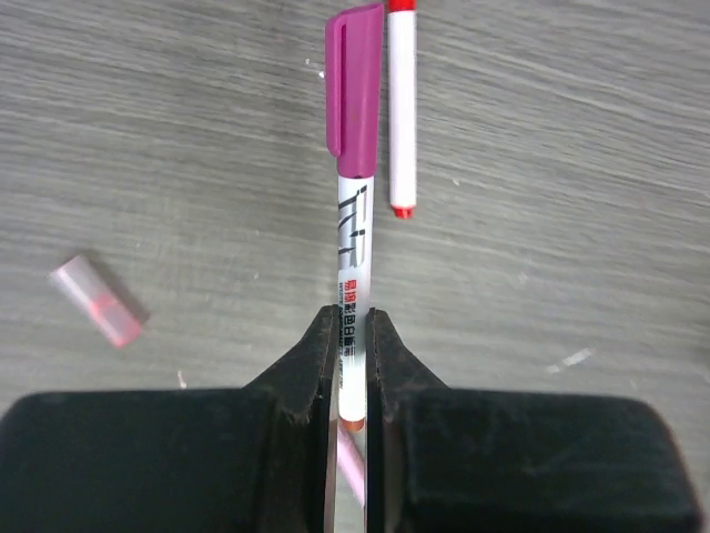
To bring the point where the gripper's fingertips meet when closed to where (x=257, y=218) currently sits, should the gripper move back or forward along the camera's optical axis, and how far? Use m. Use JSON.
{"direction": "forward", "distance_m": 0.023}

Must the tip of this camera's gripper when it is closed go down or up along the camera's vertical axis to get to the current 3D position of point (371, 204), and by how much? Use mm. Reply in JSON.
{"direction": "up", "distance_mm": 35}

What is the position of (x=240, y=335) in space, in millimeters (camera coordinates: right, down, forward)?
(-51, 30, 192)

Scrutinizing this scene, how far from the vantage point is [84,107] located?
0.499 feet

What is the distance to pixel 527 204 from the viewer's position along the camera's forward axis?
0.593ft

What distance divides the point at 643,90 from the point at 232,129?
0.521 ft

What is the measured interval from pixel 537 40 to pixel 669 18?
0.050 meters

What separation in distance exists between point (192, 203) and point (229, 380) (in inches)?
3.28

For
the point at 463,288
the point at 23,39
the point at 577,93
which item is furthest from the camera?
the point at 463,288

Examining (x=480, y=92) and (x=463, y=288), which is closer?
(x=480, y=92)

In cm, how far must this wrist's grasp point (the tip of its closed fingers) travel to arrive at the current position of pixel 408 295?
5.0

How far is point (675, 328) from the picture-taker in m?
0.212

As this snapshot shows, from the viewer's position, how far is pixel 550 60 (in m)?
0.160

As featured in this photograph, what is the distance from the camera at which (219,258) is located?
0.178 meters

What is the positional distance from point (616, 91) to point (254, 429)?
0.624 feet

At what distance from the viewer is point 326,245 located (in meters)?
0.180

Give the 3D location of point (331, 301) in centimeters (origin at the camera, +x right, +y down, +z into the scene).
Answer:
(-1.1, 1.4, 19.0)

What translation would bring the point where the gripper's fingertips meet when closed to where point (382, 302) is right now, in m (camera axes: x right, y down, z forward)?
(0.014, -0.002, 0.043)

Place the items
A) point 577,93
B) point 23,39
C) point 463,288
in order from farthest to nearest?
point 463,288, point 577,93, point 23,39

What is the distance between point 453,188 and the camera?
0.175 meters

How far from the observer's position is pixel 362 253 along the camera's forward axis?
0.130 metres

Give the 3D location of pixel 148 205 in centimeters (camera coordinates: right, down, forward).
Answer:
(-8.0, -2.4, 16.7)

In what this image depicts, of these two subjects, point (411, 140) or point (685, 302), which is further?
point (685, 302)

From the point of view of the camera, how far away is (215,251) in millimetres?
176

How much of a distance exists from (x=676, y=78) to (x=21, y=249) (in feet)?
0.865

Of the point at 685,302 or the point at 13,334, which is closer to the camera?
the point at 13,334
